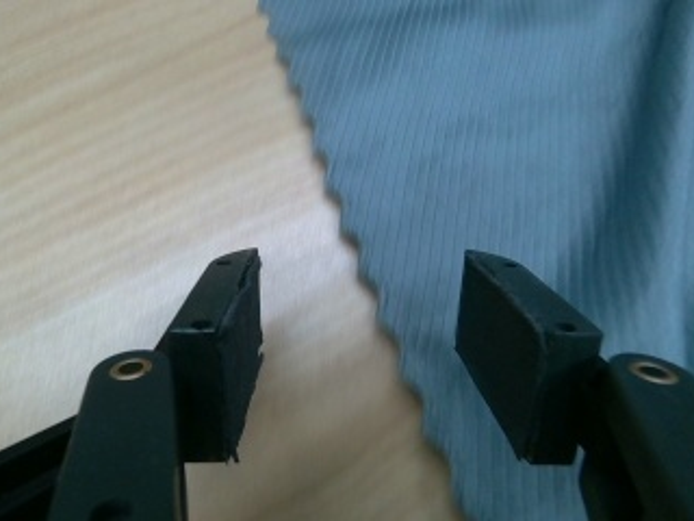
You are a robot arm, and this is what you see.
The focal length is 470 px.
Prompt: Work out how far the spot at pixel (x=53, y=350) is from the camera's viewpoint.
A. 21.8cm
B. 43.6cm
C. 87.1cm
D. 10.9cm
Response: D. 10.9cm

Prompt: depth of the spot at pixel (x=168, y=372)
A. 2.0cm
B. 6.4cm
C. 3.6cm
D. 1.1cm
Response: B. 6.4cm

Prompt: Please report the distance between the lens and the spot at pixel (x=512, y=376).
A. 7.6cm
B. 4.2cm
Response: A. 7.6cm

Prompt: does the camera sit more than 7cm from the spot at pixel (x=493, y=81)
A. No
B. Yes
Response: B. Yes

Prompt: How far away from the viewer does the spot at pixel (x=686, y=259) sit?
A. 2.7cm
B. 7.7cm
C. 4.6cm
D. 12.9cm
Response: D. 12.9cm

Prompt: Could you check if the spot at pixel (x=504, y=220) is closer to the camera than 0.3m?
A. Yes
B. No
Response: A. Yes

